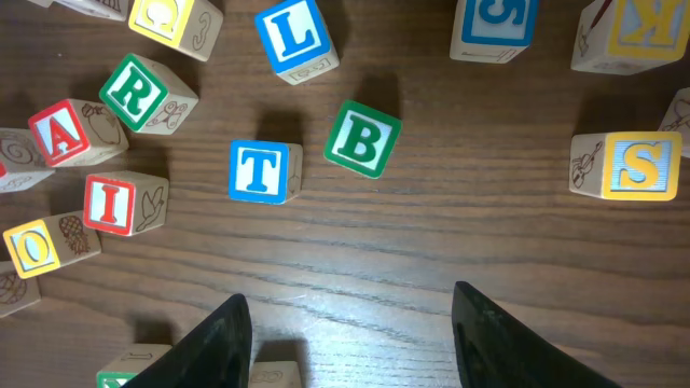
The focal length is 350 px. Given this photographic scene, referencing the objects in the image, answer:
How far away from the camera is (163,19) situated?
17.2 centimetres

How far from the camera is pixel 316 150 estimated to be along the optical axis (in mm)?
200

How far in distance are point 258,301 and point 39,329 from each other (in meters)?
0.163

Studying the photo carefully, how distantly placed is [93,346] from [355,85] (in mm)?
245

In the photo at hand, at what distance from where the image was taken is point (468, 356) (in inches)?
3.31

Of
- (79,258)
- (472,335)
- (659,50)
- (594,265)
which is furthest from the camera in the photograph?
(79,258)

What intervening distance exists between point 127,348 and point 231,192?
13.8cm

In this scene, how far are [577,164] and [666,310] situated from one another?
0.095 meters

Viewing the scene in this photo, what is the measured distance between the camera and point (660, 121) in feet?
0.571

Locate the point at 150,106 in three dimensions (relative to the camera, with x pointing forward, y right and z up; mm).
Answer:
(178, -98, 44)

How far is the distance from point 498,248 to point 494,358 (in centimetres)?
13.4

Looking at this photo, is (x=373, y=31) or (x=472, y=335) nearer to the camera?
(x=472, y=335)

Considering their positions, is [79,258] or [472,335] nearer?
[472,335]

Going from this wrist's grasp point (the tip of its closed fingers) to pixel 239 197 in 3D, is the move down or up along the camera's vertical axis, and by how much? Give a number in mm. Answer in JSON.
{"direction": "up", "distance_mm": 32}

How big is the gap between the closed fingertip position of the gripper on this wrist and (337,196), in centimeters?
11.1

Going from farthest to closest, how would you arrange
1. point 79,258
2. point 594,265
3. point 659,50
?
point 79,258 > point 594,265 > point 659,50

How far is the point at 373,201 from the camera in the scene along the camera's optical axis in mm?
199

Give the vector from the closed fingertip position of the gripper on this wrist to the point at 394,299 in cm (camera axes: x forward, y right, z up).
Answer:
(10.9, 3.1, -2.7)

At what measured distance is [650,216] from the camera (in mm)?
180

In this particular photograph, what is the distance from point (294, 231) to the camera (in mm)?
207

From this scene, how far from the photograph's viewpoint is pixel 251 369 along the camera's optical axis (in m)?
0.213

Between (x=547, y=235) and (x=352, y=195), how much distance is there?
10.8 centimetres

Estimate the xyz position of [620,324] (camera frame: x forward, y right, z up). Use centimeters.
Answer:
(18.8, 15.2, -7.2)

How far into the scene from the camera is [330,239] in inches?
8.06

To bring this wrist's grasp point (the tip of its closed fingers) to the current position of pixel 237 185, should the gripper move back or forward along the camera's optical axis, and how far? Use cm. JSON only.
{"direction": "forward", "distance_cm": 8.2}

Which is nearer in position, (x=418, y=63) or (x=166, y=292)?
(x=418, y=63)

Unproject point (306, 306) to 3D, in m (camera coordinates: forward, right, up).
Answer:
(0.212, -0.021, -0.069)
